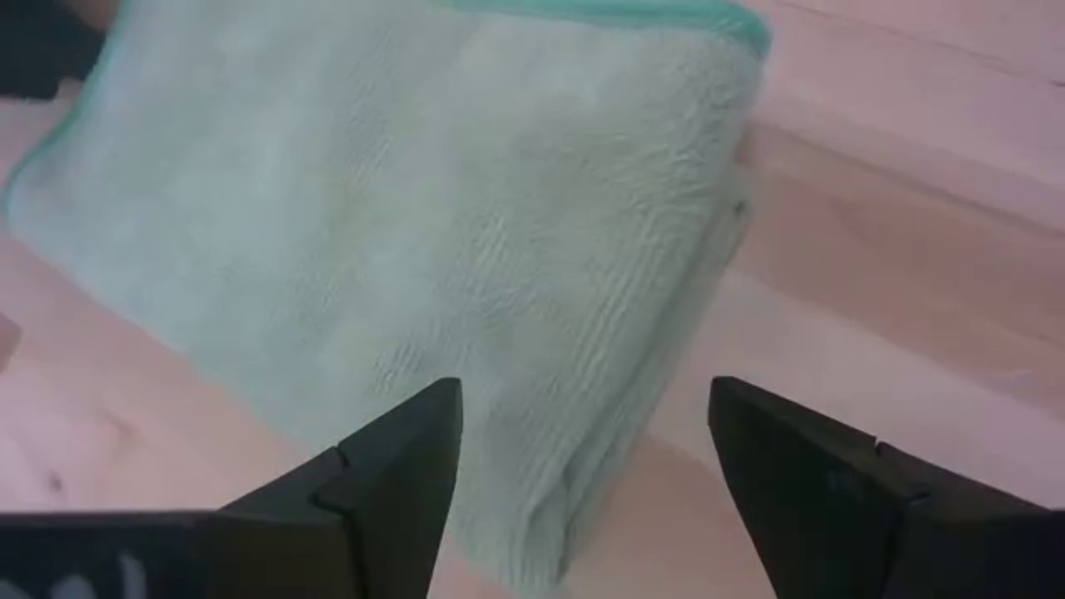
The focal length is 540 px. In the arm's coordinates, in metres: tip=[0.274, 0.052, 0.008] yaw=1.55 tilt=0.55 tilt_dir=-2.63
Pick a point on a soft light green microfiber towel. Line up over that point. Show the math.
Soft light green microfiber towel: pixel (390, 193)
Going straight down, the gripper lands at: (609, 388)
Error right in the image ~ -0.066 m
Error up in the image ~ 0.056 m
Image right, in the arm's axes = (cos(yaw), sin(yaw)) = (cos(1.55), sin(1.55)) = (0.021, 1.000)
Image up, in the arm's axes = (-sin(yaw), cos(yaw)) = (-1.000, 0.021)
Move = error right * image right + error up * image up = -0.066 * (0.021, 1.000) + 0.056 * (-1.000, 0.021) = (-0.057, -0.065) m
New position = tip + move = (0.274, 0.052) + (-0.057, -0.065) = (0.217, -0.013) m
Distance to move = sqrt((-0.057)**2 + (-0.065)**2) = 0.086 m
Lined up already (within 0.02 m)? 0.086 >= 0.02, so no
